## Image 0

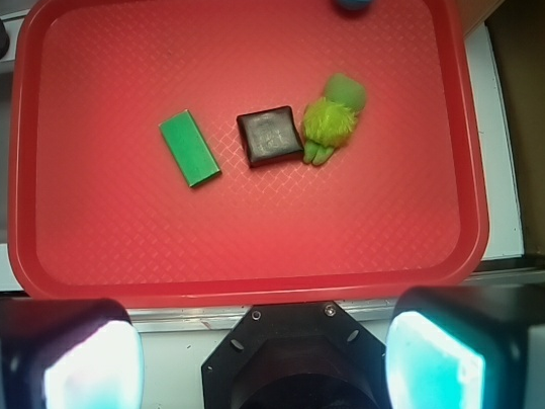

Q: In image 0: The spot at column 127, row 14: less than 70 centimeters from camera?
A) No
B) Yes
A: B
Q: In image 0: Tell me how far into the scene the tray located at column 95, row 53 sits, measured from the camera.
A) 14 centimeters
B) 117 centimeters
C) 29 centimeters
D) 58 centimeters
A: C
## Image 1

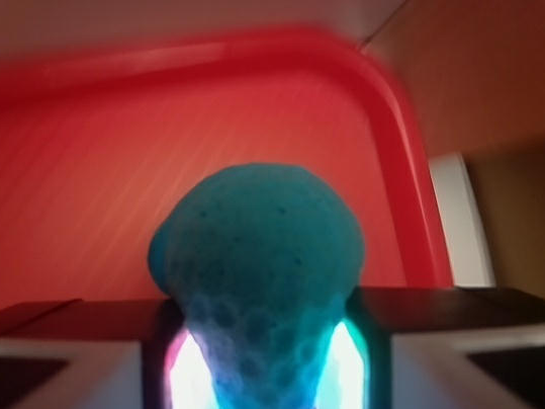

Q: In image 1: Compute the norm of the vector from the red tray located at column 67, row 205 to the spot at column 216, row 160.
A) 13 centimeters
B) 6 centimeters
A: B
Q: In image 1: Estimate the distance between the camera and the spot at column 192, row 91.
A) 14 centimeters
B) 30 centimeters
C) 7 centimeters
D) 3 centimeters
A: A
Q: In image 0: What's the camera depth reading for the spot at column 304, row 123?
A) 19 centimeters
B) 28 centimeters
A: B
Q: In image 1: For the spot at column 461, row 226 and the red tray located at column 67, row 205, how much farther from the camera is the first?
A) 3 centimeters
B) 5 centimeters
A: B
